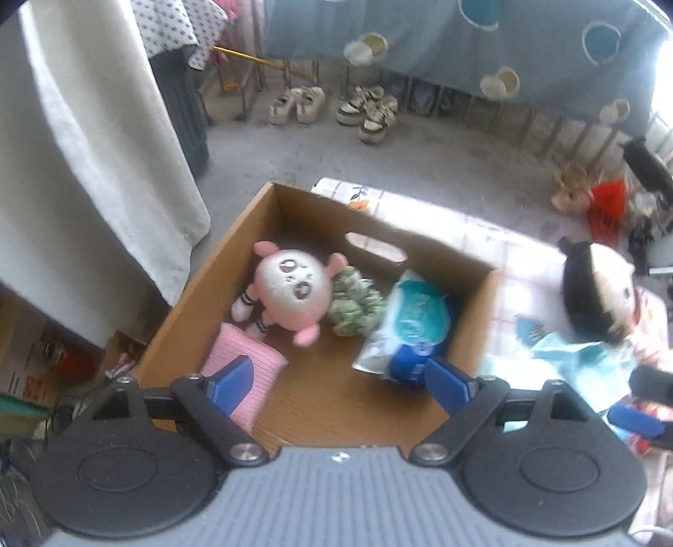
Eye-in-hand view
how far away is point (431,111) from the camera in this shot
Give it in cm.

127.8 cm

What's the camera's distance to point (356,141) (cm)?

118.8 cm

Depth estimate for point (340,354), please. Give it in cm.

38.0 cm

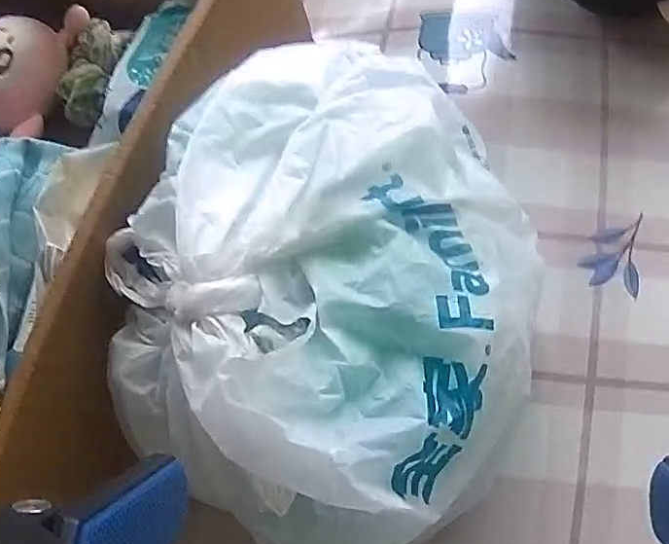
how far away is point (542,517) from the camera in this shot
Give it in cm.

33.9 cm

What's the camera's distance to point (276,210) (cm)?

29.1 cm

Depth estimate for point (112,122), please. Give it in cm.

44.1 cm

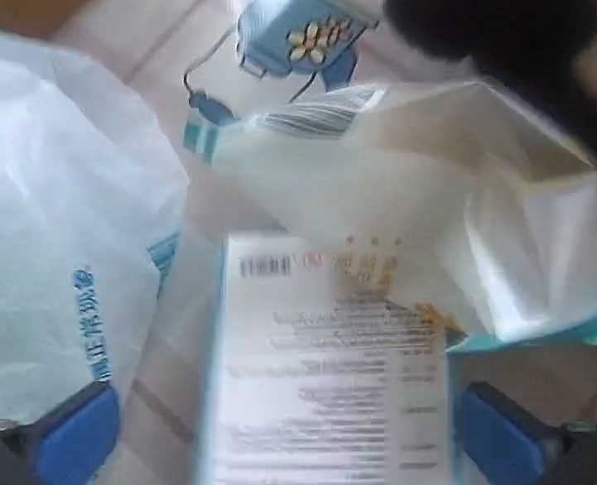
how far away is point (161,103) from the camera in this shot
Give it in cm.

24.9 cm

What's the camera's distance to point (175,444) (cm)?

21.7 cm

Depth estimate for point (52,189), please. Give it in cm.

16.9 cm

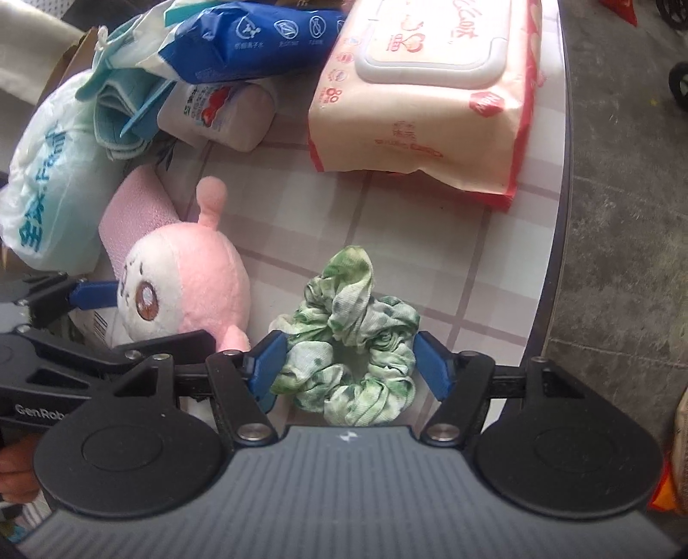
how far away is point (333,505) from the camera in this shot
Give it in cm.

3.9 cm

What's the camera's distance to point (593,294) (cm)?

66.0 cm

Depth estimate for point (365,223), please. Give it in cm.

19.9 cm

